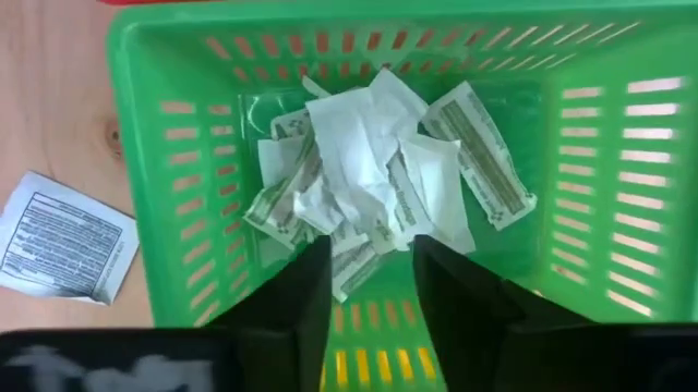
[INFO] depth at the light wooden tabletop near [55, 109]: 133 mm
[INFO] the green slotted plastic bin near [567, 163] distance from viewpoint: 138 mm
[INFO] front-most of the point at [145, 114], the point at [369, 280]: the point at [145, 114]
